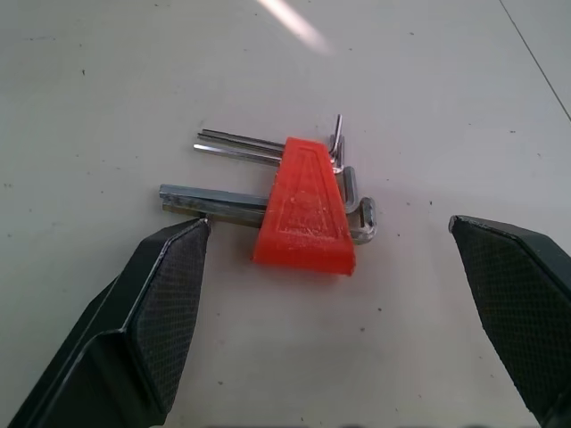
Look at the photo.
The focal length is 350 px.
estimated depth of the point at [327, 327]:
4 inches
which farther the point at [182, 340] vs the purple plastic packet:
Not in view
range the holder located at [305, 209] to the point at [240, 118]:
2 inches
